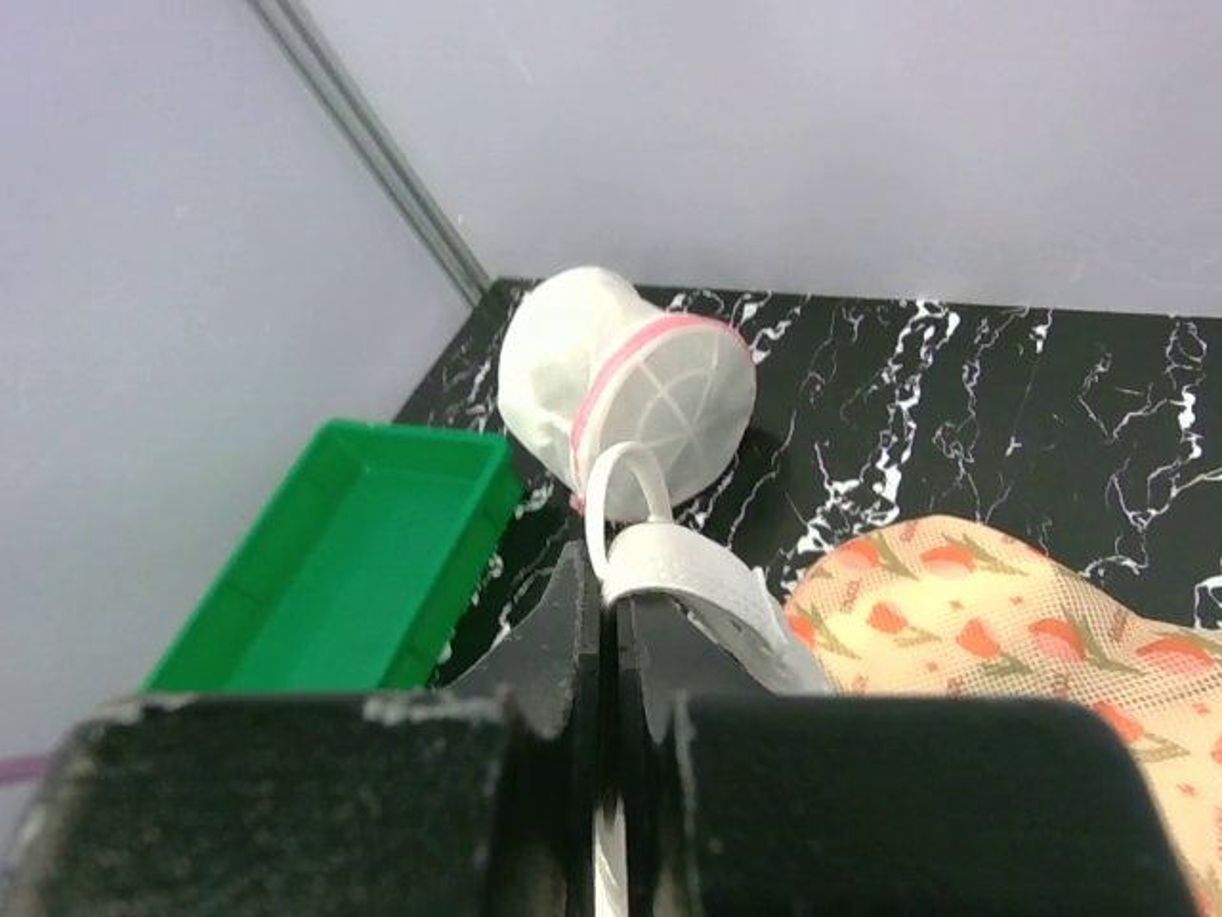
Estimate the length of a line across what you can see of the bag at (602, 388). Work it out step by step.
Physical size ≈ 19.6 cm
Opposite edges: (502, 343), (734, 448)
Size in pixels = √((734 - 502)² + (448 - 343)²) = 255 px
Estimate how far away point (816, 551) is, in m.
0.520
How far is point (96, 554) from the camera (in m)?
0.640
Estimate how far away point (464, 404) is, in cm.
77.9
